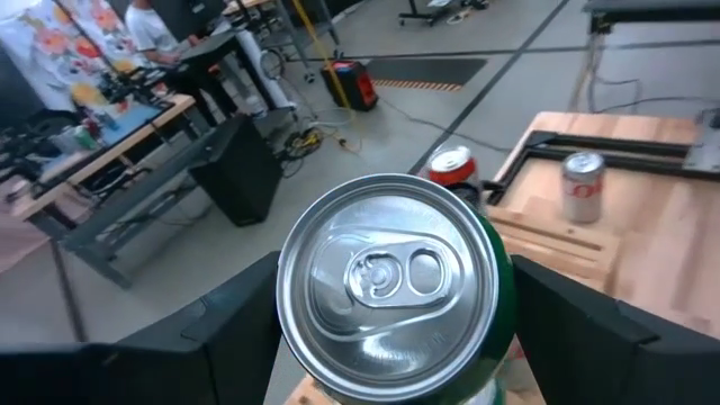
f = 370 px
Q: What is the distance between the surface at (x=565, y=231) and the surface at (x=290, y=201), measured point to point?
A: Just about 231.2 cm.
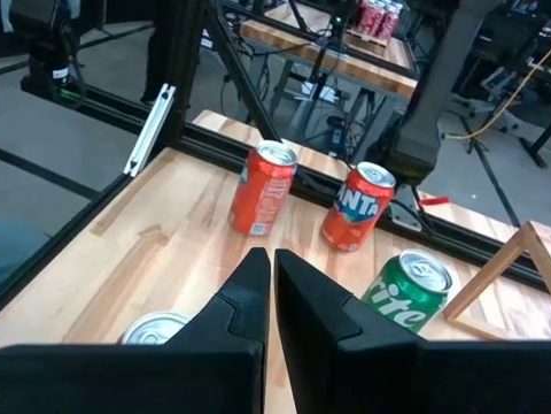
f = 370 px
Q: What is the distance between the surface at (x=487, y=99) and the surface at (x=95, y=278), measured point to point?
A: Just about 492.2 cm.
